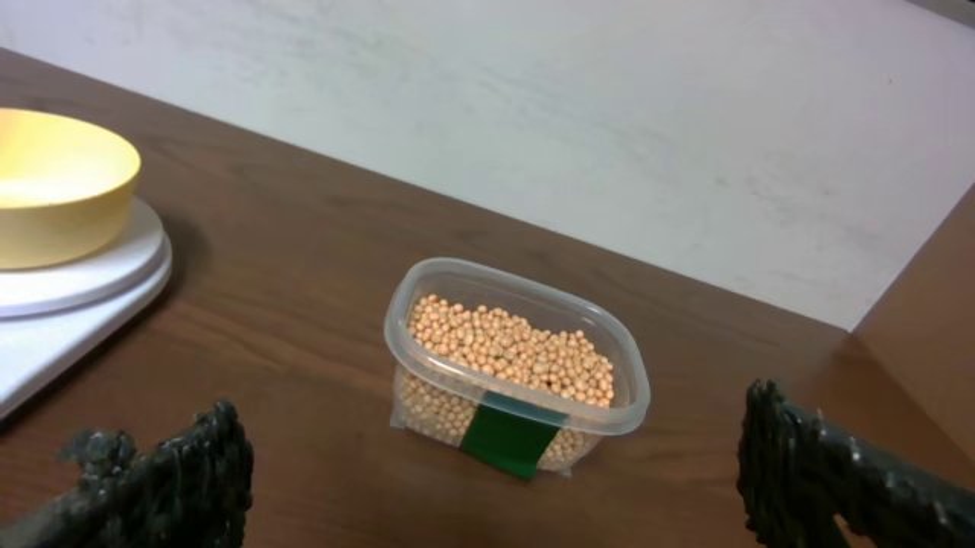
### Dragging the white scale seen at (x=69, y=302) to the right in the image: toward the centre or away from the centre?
Toward the centre.

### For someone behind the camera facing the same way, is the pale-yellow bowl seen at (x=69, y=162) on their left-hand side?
Yes.

